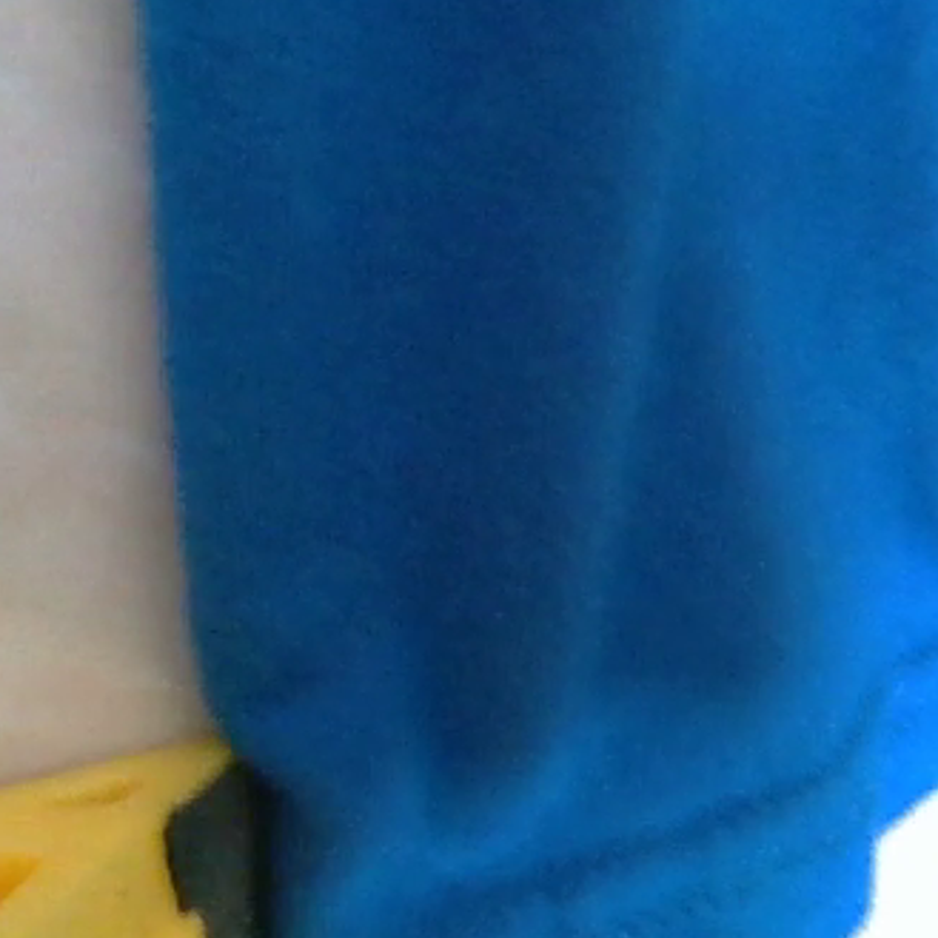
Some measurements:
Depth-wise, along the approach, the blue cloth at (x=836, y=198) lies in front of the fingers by 3.2 centimetres.
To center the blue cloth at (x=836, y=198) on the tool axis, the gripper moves 2.1 centimetres right and 4.1 centimetres up.
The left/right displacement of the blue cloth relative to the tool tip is 2.1 centimetres right.
